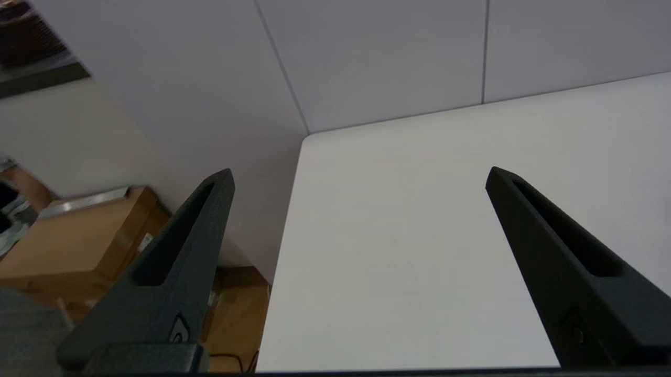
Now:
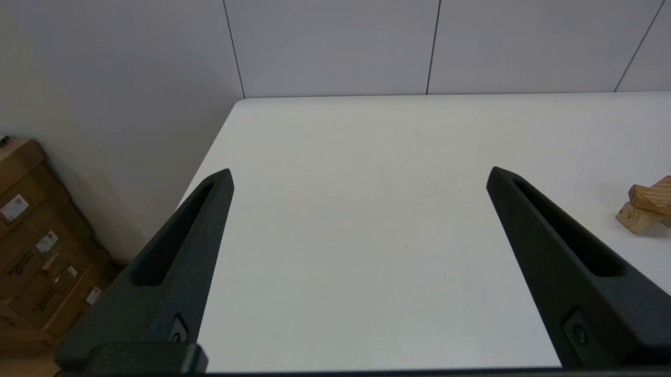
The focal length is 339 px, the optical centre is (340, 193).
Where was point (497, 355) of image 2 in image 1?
out of view
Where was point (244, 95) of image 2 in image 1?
[308, 131]
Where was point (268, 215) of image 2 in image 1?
[352, 263]
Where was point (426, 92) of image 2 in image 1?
[483, 101]
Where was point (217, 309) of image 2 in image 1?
[327, 355]
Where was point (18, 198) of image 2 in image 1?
[146, 235]
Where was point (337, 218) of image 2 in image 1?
[411, 261]
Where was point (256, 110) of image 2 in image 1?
[321, 147]
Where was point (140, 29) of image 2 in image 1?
[214, 96]
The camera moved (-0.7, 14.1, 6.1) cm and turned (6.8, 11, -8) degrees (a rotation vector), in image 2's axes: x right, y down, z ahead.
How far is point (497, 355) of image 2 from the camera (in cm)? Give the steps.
Match in image 1: out of view, so can't triangulate
Estimated depth ≈ 31.3 cm
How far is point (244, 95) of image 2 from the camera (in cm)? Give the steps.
Match in image 1: (308, 131)
Lens distortion: small
Without the rotation = (308, 131) rotated by (-6.8, -11, 8) degrees = (248, 162)
Parallax in y = 162 - 95 = 67 px
Pixels from centre = 162 - 193 = -31 px
Depth = (focal length · move down - pixels from centre · move ahead) / parallax = (339 · 14.1 - (-31) · 6.1) / 67 = (4779.9 - (-189.1)) / 67 = 4969 / 67 = 74.2 cm
